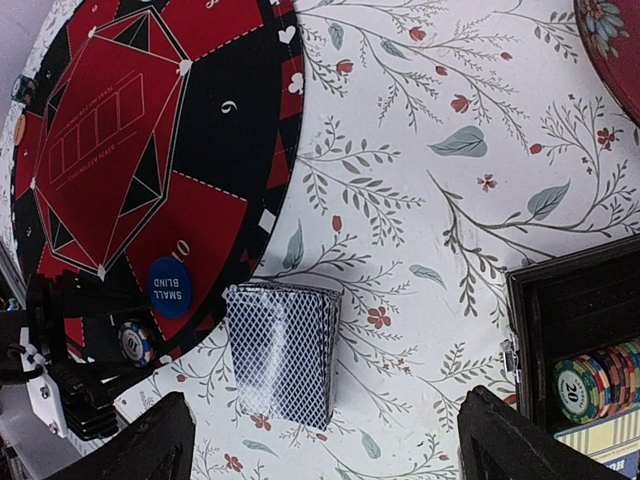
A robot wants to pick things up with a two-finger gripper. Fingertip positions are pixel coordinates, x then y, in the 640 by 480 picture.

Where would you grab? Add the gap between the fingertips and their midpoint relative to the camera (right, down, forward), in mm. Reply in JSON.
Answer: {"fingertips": [[234, 283], [355, 305]], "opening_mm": 82, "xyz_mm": [-19, 35, 208]}

